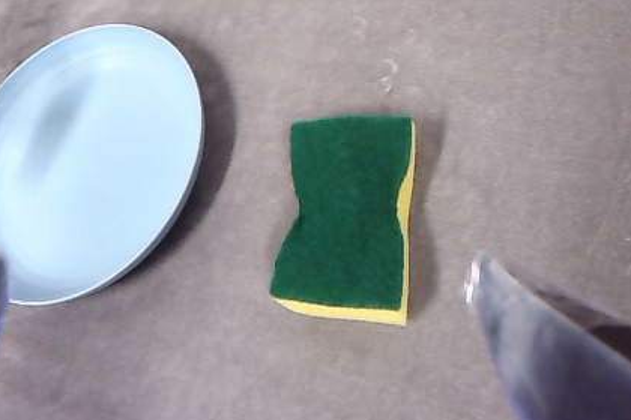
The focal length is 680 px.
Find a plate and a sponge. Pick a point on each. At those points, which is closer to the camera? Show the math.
Plate: at (74, 179), depth ≈ 46.7 cm
Sponge: at (344, 254), depth ≈ 33.2 cm
Comparison: 33.2 < 46.7
Closer to the camera: sponge
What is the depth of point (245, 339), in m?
0.372
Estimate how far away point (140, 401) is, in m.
0.384
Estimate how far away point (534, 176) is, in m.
0.341
